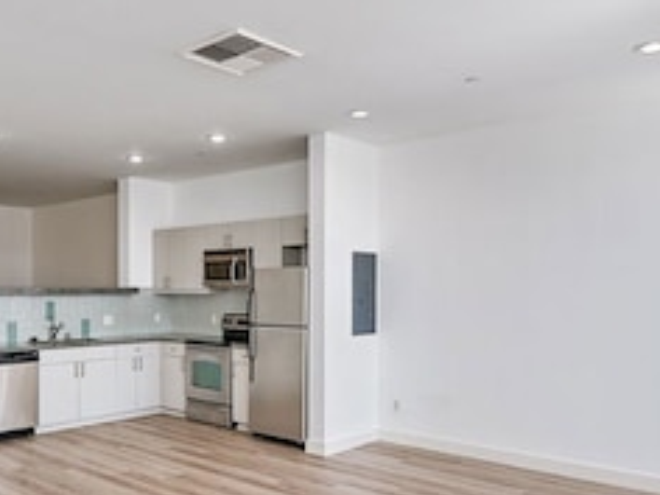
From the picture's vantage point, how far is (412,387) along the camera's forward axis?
5.59 metres

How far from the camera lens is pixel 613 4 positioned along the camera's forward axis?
310 centimetres

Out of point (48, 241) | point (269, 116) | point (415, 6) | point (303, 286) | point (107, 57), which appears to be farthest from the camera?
point (48, 241)

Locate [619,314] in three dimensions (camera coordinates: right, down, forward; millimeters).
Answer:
(1962, 485, 4563)

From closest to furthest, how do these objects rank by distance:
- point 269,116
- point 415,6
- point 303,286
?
1. point 415,6
2. point 269,116
3. point 303,286

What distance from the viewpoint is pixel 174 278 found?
7.30m

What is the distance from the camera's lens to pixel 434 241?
5520mm

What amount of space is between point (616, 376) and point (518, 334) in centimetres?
74

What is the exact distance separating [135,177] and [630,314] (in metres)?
5.19

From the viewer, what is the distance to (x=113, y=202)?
334 inches

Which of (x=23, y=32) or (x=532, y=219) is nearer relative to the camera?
(x=23, y=32)

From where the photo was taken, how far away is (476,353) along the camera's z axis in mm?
5213

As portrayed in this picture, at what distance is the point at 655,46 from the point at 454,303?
241 cm

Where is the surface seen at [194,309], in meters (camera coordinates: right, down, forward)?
(-1.62, 0.76, 7.68)

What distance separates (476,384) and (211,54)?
3.20 m

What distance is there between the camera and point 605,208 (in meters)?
4.68

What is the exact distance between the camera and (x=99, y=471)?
475 centimetres

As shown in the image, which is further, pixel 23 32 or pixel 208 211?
pixel 208 211

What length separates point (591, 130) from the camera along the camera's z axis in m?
4.78

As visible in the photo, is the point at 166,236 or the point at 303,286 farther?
the point at 166,236

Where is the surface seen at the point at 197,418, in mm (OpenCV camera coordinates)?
(-1390, 1793, 6643)

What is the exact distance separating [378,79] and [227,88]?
0.94m

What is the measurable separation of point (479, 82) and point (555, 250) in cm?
143
